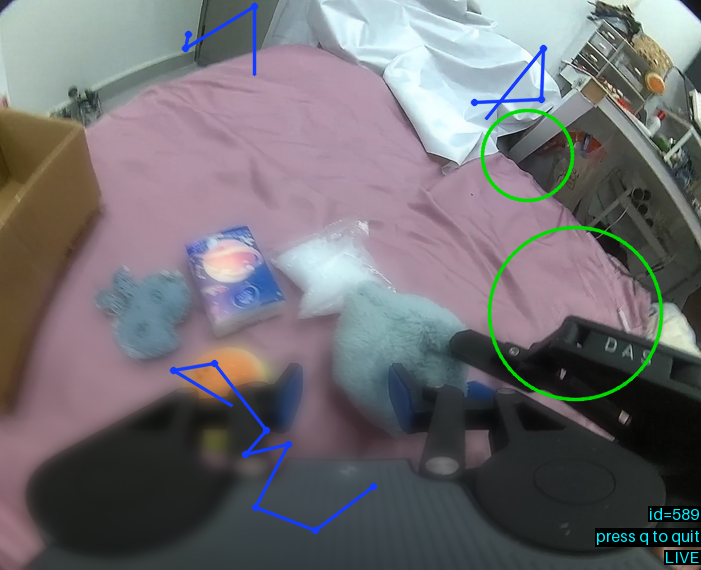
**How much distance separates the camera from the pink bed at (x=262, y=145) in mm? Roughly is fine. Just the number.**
306

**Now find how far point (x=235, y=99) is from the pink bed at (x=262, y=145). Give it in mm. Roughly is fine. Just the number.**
106

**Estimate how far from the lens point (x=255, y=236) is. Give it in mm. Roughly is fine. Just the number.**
251

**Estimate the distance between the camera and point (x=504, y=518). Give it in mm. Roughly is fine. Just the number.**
42

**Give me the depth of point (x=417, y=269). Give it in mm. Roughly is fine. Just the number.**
285

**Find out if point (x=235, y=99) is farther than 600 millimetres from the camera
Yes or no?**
no

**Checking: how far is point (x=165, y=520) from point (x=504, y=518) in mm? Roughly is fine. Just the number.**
59

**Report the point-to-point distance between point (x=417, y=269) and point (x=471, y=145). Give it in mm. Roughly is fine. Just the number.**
247

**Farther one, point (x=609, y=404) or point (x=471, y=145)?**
point (x=471, y=145)

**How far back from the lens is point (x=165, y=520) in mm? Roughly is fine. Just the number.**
39

